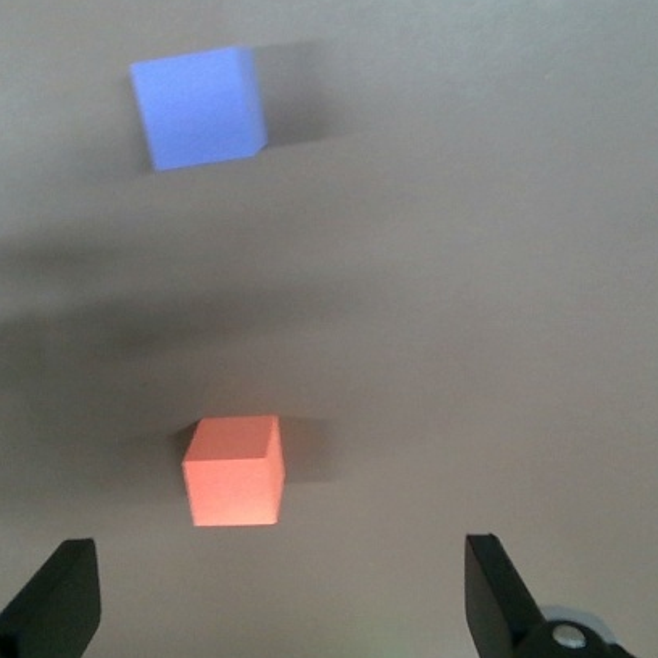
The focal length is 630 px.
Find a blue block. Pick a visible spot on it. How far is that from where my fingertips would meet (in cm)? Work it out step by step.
Where the fingertips would meet: at (282, 547), depth ≈ 16.4 cm
Blue block: at (199, 100), depth ≈ 34.4 cm
Forward = object depth - fingertip depth = 34.4 - 16.4 = 18.0 cm
Right of the fingertips ≈ -5.8 cm
Down from the fingertips ≈ -18.1 cm
Total distance = √(forward² + right² + down²) = √(18.0² + (-5.8)² + (-18.1)²) = 26.2 cm
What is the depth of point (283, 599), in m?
0.575
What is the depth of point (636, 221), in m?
0.421
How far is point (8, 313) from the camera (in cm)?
47.2
